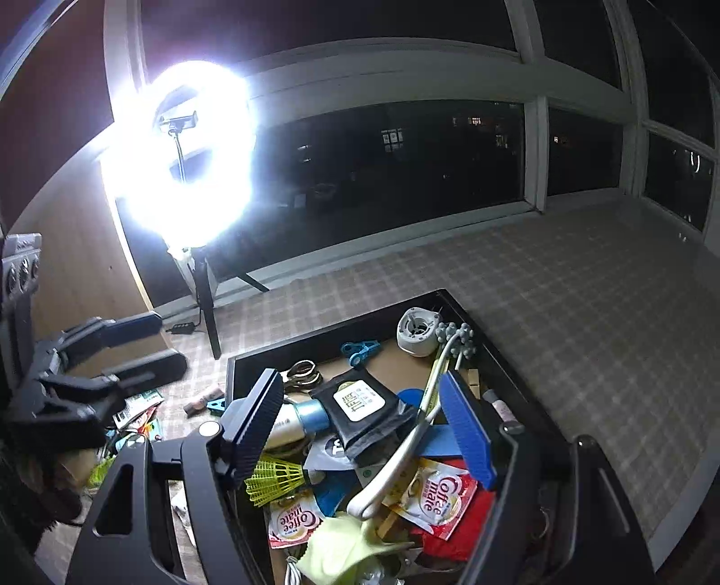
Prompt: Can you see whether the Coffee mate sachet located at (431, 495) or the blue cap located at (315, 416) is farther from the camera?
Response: blue cap

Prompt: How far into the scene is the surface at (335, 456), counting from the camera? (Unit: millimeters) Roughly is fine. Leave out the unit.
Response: 224

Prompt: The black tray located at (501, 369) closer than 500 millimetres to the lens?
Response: yep

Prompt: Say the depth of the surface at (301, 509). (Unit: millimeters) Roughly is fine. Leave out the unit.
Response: 207

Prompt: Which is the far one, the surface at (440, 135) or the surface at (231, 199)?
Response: surface at (440, 135)

